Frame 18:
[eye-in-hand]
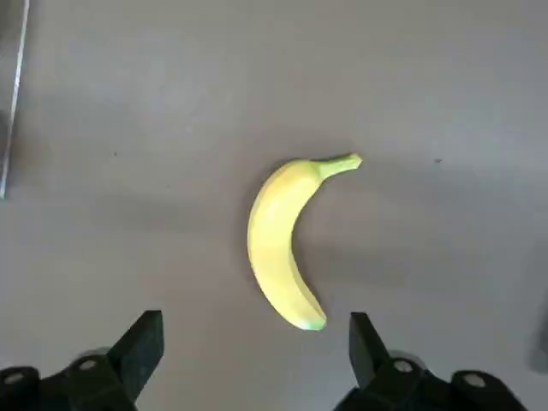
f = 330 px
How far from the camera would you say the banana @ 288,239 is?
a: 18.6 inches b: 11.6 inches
b
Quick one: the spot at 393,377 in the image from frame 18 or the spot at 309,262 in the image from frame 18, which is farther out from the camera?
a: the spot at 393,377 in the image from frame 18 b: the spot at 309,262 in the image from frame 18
b
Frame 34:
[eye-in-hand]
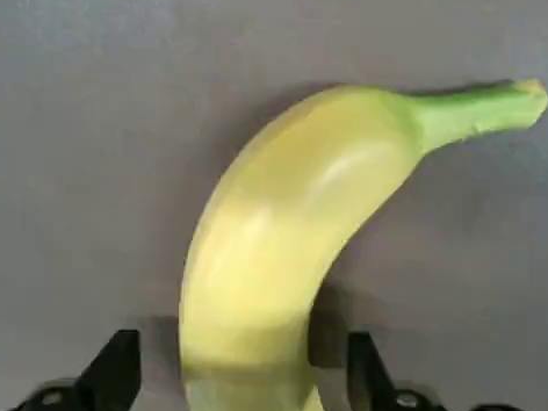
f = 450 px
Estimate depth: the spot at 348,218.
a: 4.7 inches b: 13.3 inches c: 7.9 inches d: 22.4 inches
a
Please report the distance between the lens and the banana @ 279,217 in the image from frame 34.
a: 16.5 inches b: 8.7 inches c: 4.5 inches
c
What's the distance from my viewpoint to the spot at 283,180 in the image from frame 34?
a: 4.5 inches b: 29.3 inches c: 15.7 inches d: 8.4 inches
a
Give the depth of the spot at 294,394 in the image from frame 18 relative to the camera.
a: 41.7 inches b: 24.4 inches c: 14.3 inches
c
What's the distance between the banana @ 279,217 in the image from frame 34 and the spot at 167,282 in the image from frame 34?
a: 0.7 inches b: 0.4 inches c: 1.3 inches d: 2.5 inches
d
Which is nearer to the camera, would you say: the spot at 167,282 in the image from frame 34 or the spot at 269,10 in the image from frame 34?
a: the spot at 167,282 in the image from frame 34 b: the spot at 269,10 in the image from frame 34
b
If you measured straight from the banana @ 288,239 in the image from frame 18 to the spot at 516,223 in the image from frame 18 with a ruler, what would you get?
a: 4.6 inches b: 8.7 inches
b
